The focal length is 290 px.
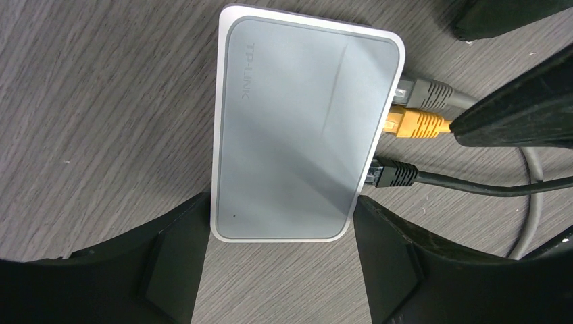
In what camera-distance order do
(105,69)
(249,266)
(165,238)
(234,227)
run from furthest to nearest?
(249,266) > (234,227) > (105,69) > (165,238)

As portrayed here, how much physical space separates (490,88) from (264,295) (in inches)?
7.36

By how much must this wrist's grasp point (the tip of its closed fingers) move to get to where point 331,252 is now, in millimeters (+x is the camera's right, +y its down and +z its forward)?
(33, 41, 43)

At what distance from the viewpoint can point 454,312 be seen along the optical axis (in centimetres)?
5.7

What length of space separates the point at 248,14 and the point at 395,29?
0.068m

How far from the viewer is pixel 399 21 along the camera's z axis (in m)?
0.124

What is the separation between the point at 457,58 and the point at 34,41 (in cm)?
17.6

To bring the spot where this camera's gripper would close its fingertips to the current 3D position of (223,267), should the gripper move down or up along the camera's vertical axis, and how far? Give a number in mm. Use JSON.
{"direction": "down", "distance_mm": 48}

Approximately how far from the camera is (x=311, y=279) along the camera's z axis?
20.4cm

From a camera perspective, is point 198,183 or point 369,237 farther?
point 198,183

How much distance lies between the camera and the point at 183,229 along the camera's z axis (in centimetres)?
9.4

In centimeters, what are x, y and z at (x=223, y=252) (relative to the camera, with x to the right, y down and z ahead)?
(-3.8, 5.5, 17.6)

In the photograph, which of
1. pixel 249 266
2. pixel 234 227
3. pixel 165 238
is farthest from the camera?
pixel 249 266

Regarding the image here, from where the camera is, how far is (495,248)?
0.723 feet

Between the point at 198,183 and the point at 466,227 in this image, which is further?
the point at 466,227

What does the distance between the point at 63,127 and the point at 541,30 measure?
0.723ft

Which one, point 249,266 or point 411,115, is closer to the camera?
point 411,115

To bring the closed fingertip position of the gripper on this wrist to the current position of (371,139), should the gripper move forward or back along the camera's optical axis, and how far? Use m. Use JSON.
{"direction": "back", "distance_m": 0.026}

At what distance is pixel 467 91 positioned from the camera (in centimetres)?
14.6

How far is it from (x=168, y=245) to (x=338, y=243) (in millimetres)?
130

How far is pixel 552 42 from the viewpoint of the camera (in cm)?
14.0

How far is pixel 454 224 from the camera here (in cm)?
19.8

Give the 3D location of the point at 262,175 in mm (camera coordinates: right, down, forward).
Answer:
(-10, 5, 124)

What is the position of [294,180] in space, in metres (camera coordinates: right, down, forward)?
(0.004, 0.008, 0.128)

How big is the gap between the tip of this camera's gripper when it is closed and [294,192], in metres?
0.020

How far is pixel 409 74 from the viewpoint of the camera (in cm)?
12.9

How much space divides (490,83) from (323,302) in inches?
7.10
